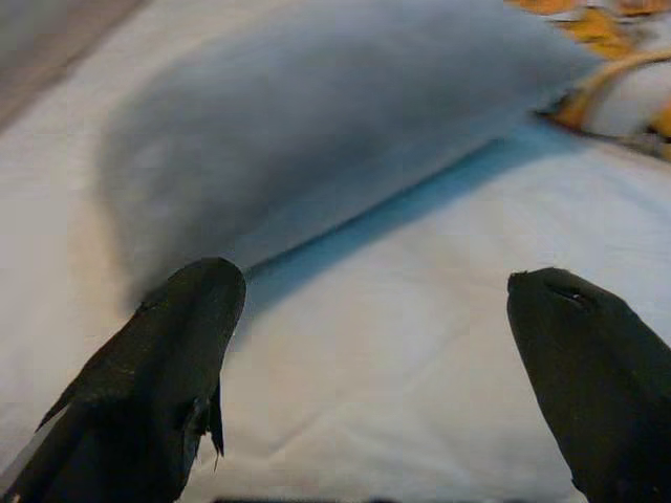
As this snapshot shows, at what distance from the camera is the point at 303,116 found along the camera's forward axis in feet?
0.952

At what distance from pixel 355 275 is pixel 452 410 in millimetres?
130

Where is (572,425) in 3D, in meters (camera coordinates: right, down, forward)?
(0.042, 0.031, 0.077)

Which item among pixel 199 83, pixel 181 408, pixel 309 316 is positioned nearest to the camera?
pixel 181 408

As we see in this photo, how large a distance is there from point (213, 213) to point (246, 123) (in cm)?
6.4

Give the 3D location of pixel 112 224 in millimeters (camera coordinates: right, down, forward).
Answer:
(-148, -20, 279)

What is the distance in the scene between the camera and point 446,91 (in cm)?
32.1

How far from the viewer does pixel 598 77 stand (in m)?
0.400

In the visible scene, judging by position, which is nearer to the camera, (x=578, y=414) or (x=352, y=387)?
(x=578, y=414)

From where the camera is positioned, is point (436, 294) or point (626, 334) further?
point (436, 294)

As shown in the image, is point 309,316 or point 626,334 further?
point 309,316

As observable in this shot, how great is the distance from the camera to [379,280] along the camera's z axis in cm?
35.8

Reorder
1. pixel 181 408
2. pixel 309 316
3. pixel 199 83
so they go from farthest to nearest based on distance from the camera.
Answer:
pixel 309 316
pixel 199 83
pixel 181 408

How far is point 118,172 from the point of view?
0.285 metres

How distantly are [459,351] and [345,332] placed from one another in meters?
0.086

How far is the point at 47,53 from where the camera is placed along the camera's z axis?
81.4cm

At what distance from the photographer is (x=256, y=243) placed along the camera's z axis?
30.9 centimetres

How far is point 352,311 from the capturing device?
34.4cm

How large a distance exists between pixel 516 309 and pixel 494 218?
298mm

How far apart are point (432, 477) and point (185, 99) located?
305mm

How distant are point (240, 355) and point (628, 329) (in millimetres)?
301

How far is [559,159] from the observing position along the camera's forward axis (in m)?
0.407

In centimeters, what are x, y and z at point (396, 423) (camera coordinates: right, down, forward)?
(4.0, 11.7, 29.9)
